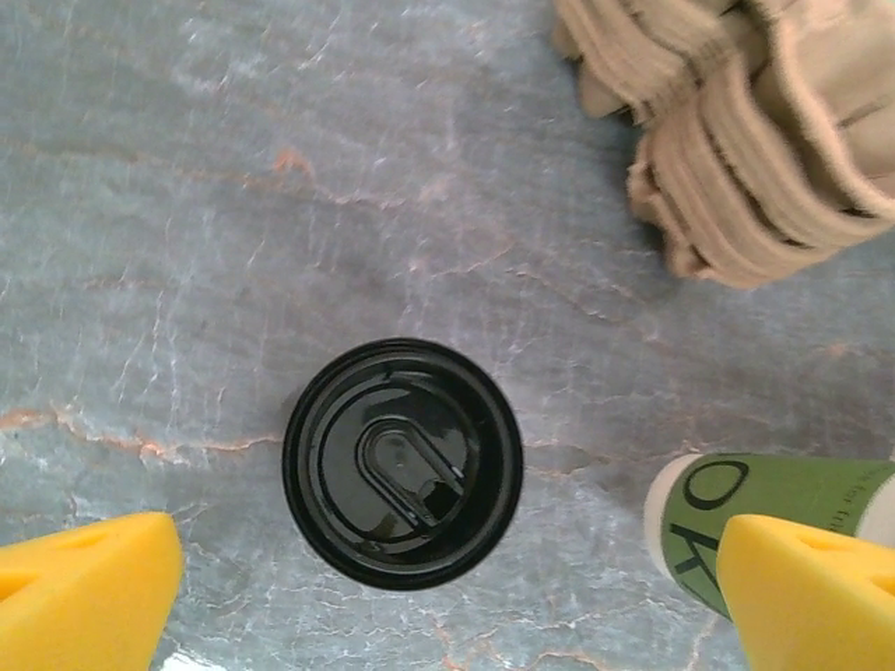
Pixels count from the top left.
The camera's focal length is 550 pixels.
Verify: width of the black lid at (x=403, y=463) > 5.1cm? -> Yep
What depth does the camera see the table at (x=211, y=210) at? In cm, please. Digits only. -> 25.8
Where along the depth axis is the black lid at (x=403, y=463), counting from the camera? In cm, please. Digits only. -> 22.5
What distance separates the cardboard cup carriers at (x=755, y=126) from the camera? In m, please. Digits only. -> 0.230
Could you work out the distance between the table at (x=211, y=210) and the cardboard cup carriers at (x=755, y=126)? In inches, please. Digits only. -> 9.6
